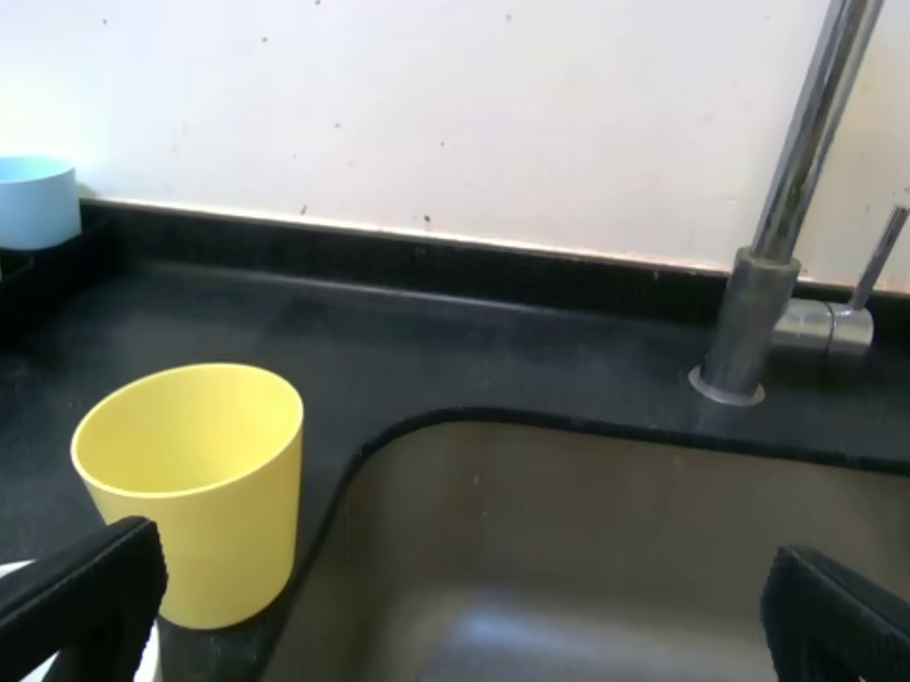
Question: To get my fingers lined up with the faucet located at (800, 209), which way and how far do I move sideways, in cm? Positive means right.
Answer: 18.7

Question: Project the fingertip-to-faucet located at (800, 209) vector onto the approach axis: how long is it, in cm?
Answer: 28.2

